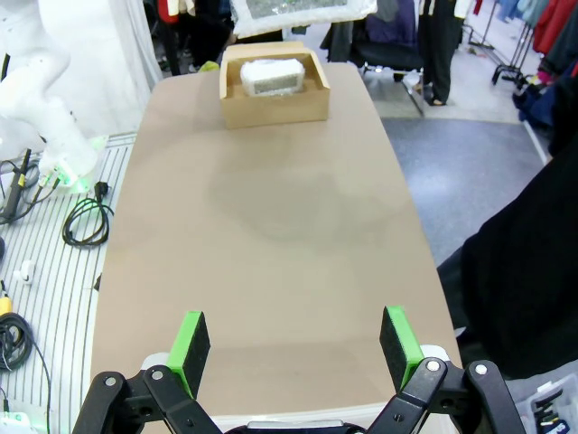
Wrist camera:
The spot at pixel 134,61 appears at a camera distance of 1686 mm.
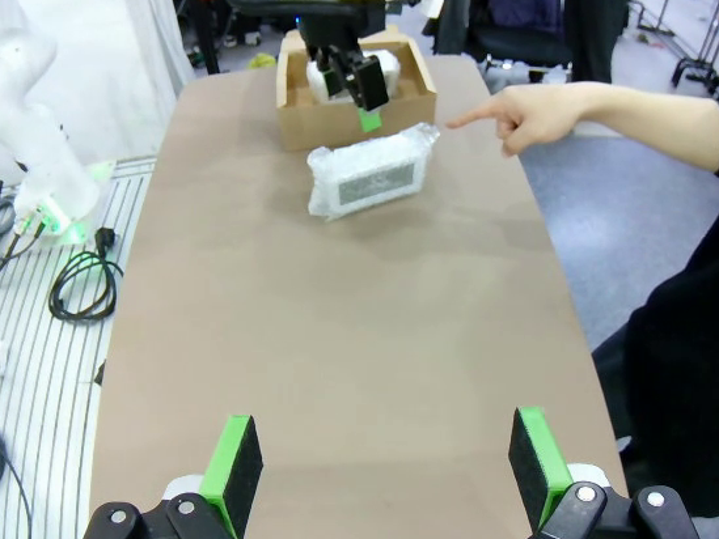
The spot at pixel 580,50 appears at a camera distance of 2068 mm.
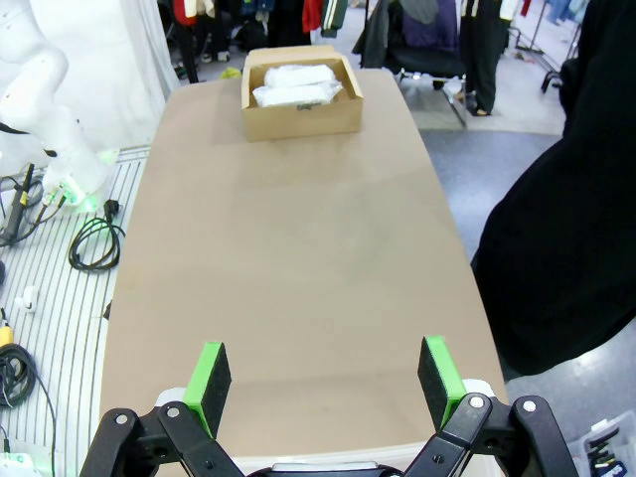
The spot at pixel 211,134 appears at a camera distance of 757 mm.
